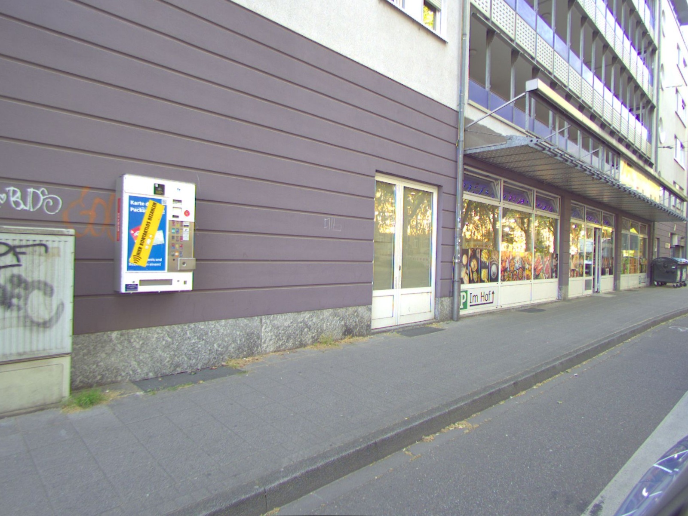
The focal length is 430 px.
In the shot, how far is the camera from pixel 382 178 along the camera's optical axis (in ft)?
22.5

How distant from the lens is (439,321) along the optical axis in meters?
7.76

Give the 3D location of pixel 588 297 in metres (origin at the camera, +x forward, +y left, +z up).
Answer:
(13.45, -7.48, -1.16)

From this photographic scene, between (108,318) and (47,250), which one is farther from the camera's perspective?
(108,318)

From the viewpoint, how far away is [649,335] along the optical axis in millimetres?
8585

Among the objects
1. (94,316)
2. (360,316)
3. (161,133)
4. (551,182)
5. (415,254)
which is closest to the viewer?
(94,316)

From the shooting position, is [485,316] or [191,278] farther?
[485,316]

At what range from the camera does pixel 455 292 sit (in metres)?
8.28

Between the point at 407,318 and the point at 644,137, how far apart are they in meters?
19.1

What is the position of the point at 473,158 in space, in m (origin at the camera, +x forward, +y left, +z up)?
(8.73, -2.61, 1.94)

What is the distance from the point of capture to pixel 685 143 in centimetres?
2836

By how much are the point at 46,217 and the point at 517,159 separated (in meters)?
8.50

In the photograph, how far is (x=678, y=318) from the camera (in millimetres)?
11224

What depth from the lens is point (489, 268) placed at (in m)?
9.56

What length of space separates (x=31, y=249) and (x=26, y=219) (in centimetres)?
41

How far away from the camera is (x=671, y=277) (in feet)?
69.9

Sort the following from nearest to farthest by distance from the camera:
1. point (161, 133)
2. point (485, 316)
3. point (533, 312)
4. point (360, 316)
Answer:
point (161, 133) → point (360, 316) → point (485, 316) → point (533, 312)

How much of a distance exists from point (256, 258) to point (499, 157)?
6.20 m

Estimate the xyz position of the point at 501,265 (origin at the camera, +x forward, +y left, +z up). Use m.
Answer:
(10.05, -3.63, -0.16)

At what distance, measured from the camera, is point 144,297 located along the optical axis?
4089mm

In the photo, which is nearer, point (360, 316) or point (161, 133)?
point (161, 133)

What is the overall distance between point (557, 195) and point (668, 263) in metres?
12.6

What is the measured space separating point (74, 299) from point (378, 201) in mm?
4506
